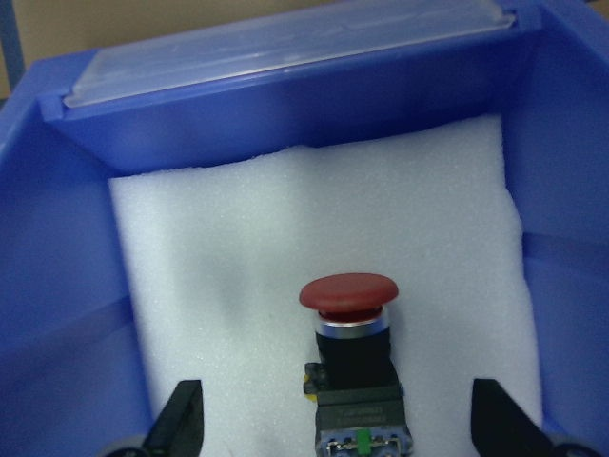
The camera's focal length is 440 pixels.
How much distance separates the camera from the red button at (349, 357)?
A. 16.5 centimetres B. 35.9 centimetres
A
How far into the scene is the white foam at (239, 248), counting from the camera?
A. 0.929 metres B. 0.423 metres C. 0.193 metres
C
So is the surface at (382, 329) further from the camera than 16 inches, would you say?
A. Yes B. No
B
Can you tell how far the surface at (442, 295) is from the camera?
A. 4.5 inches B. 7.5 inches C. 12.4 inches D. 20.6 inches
B
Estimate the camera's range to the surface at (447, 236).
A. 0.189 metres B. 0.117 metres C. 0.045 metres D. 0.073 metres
A
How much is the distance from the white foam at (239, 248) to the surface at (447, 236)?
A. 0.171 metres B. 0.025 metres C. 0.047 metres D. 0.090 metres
D
